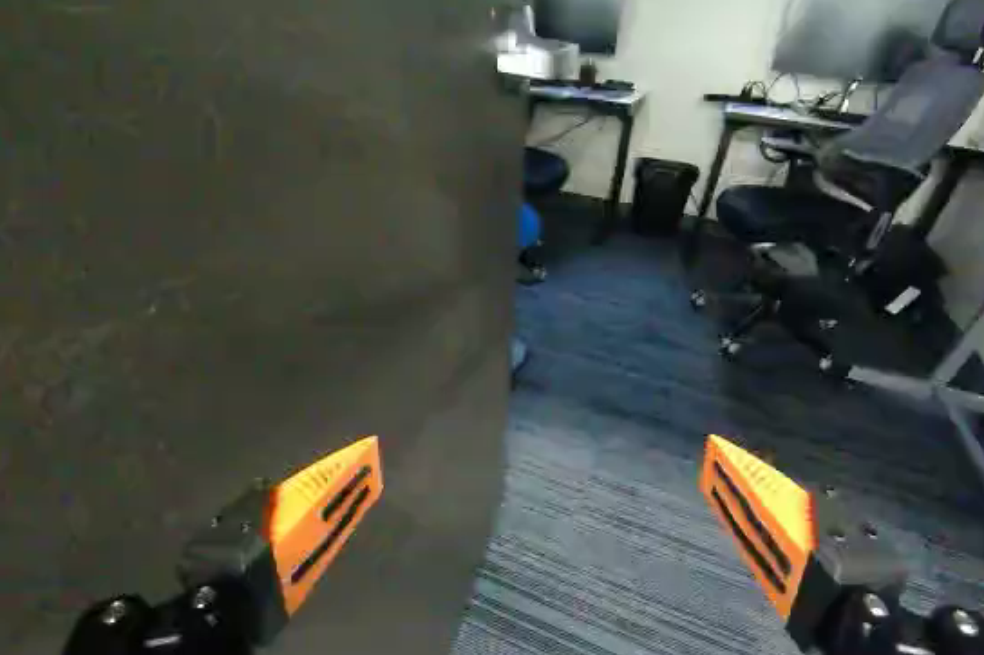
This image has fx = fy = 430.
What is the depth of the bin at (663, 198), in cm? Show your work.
Actual size ≈ 31.9 cm
Endpoints: (634, 194), (686, 201)
Size in pixels = √((686 − 634)² + (201 − 194)²) = 52 px
Depth = focal length × actual size ÷ size in pixels = 430 × 31.9 ÷ 52 = 263.8 cm
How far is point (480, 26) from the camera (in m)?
0.395
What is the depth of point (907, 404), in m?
1.584
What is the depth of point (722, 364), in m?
1.707
